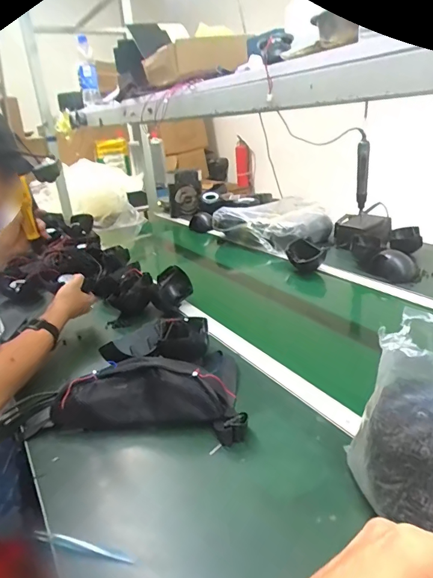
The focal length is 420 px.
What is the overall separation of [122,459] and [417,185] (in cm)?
143.2

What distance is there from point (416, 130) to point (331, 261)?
544mm

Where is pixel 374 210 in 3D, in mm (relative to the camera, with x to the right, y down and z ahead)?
(598, -297, 1583)

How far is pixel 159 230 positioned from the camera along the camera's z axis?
223.9 cm

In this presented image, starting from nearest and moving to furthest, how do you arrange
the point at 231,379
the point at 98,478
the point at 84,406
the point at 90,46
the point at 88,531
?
1. the point at 88,531
2. the point at 98,478
3. the point at 84,406
4. the point at 231,379
5. the point at 90,46

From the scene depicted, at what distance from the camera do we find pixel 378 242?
125.2cm

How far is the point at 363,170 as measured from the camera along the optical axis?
4.141 ft

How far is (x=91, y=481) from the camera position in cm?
56.0

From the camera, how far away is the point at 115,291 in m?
1.073

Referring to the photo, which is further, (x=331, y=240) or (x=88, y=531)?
(x=331, y=240)

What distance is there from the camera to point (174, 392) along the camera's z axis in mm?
647

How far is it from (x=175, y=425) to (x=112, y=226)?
5.454 feet

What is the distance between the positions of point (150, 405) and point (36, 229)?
1.967 ft

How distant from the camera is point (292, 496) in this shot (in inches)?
19.92

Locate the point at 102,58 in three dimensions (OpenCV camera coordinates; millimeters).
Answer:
(-393, -794, 1442)

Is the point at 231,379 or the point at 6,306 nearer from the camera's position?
the point at 231,379

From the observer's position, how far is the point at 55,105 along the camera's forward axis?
1.721 metres

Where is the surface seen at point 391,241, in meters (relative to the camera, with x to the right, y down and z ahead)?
(0.536, -0.146, 1.279)

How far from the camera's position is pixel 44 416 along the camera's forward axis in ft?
2.198

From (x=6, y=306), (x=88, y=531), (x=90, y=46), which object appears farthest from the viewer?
(x=90, y=46)

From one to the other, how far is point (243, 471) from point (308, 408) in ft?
0.529

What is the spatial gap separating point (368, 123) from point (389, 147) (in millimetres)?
120

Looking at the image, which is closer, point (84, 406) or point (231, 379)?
point (84, 406)
